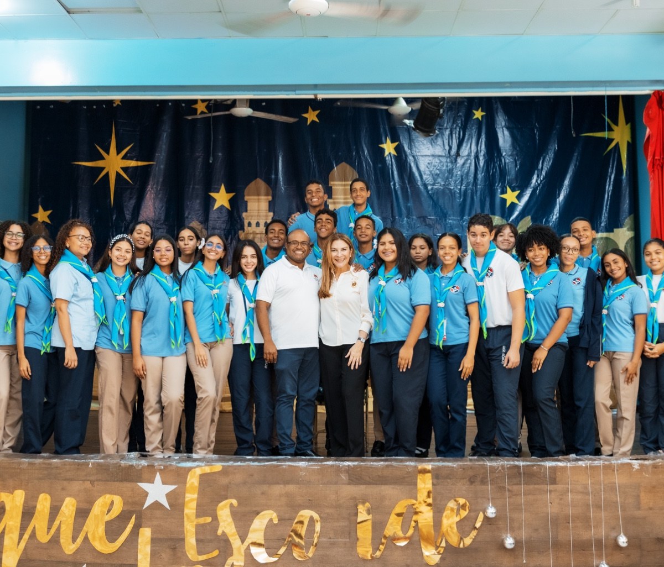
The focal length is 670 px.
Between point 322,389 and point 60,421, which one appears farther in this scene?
point 322,389

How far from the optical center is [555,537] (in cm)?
295

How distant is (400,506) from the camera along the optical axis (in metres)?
2.99

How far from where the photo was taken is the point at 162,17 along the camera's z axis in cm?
402

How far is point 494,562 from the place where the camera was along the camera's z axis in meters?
2.93

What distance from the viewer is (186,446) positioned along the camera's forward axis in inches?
159

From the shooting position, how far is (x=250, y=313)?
13.1 feet

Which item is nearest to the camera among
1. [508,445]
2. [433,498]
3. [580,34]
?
[433,498]

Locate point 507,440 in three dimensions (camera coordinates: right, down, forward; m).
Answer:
(0.94, 0.84, 3.58)

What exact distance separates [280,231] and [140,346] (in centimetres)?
126

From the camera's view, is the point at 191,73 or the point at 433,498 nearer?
the point at 433,498

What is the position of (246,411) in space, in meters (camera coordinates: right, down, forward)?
(-0.50, 0.75, 3.94)

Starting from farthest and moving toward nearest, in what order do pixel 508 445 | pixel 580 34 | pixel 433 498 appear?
pixel 580 34
pixel 508 445
pixel 433 498

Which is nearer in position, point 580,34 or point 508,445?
point 508,445

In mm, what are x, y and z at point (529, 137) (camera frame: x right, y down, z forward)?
(1875, -1391, 6355)

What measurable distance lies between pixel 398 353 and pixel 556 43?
226 centimetres

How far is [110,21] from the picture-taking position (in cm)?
407

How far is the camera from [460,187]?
636 cm

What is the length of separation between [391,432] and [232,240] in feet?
10.6

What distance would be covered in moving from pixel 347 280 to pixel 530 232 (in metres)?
1.13

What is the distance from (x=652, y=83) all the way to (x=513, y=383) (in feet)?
7.19

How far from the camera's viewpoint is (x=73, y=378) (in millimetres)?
3674

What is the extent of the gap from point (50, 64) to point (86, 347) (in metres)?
1.92
